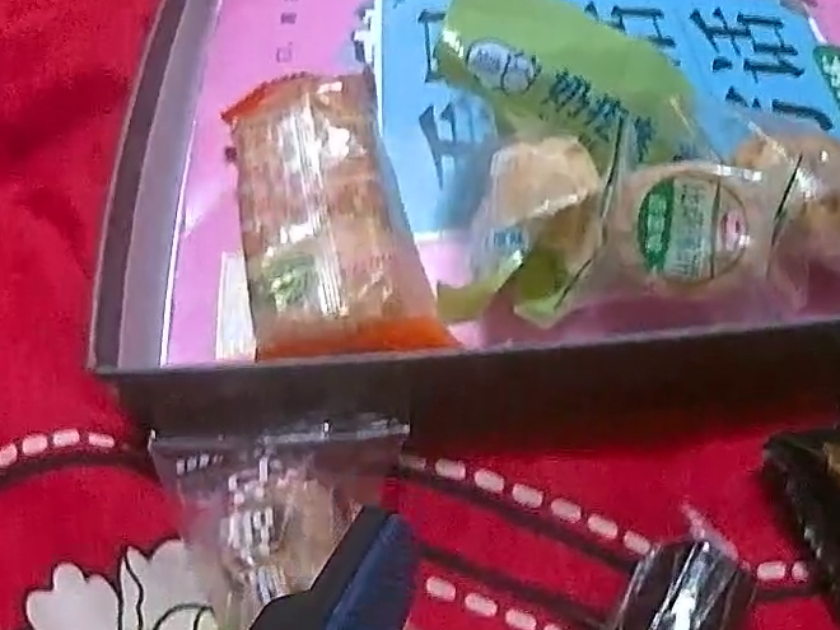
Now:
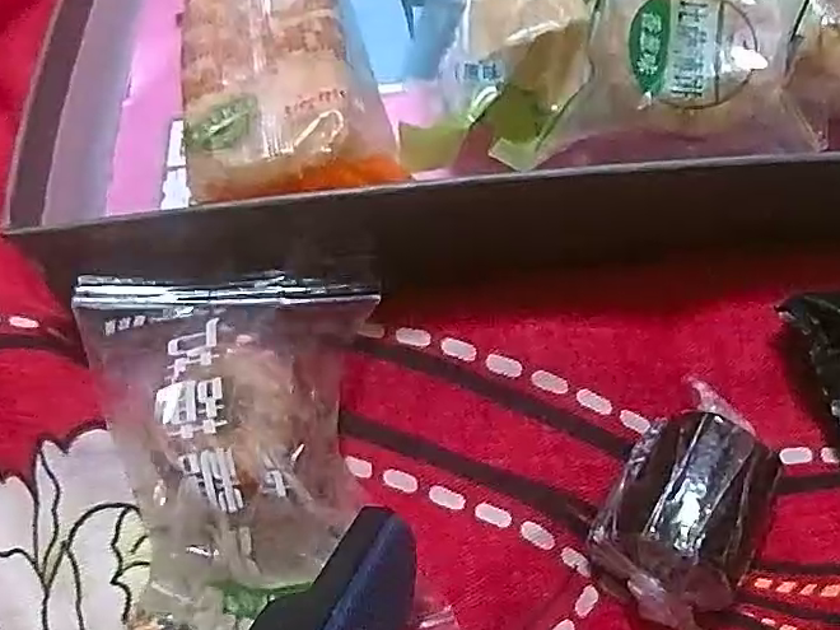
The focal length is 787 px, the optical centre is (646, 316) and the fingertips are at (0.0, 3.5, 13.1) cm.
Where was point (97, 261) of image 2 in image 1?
[170, 399]
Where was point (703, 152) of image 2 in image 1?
[698, 319]
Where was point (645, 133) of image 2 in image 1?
[650, 299]
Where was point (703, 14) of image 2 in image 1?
[701, 196]
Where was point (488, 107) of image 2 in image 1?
[514, 273]
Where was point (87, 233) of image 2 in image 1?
[163, 376]
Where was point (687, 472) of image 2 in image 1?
[680, 589]
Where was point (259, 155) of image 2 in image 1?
[318, 314]
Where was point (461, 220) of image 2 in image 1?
[491, 372]
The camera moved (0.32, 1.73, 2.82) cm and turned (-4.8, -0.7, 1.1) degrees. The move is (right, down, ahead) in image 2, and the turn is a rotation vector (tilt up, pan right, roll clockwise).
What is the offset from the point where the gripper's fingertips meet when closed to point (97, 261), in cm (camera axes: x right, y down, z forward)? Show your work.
In image 1: (170, 399)
Lens distortion: too large to triangulate
Depth ~ 12.0 cm
Right of the camera ~ -10.2 cm
Down from the camera ~ -1.0 cm
Offset = (right, down, depth) - fingertips = (-10.2, -1.0, 12.0) - (0.0, 3.5, 13.1) = (-10.2, -4.5, -1.1) cm
Between the fingers? no
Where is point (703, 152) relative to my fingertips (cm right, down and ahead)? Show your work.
In image 1: (698, 319)
Lens distortion: small
Corrected for the turn = (698, 319) rotated by (4.8, 0.7, -1.1) degrees = (707, 252)
Disparity in y = 252 - 152 = 100 px
Pixels from centre = 252 - 316 = -64 px
Depth = (focal length * move down - pixels from centre * move ahead) / disparity = (787 * 1.73 - (-64) * 2.82) / 100 = (1361.51 - (-180.48)) / 100 = 1541.99 / 100 = 15.4 cm
Right of the camera = (x - centre x) * depth / focal length = (703 - 646) * 15.4 / 787 = 1.1 cm
Down from the camera = (y - centre y) * depth / focal length = (152 - 316) * 15.4 / 787 = -3.2 cm
Offset = (right, down, depth) - fingertips = (1.1, -3.2, 15.4) - (0.0, 3.5, 13.1) = (1.1, -6.7, 2.3) cm
Between the fingers? no
